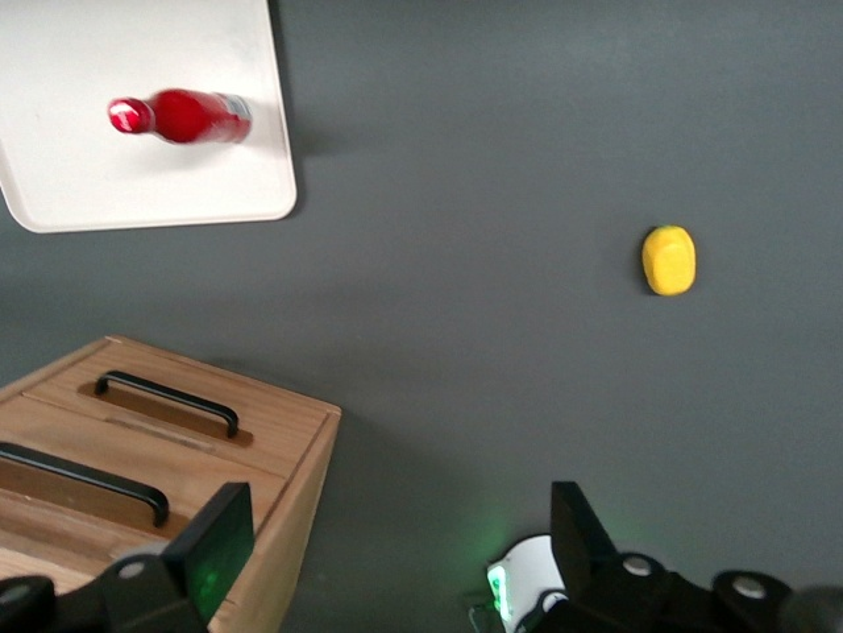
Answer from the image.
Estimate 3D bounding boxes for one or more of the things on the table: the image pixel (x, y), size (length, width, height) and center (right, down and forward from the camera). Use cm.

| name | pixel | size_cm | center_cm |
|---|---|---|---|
| yellow oval object | [668, 251] | [7.6, 4.9, 4.1] | [27.4, -6.5, 56.5] |

